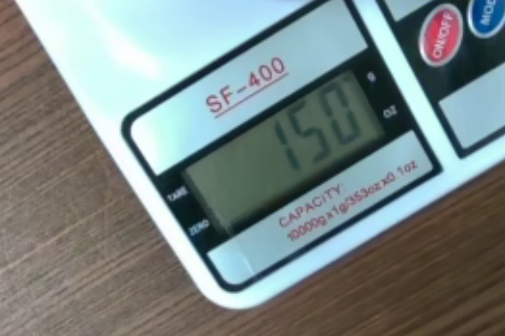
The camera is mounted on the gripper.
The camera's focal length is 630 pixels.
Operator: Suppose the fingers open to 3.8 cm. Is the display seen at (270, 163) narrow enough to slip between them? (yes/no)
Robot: Yes.
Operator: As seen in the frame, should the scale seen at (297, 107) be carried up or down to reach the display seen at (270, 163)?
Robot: Down.
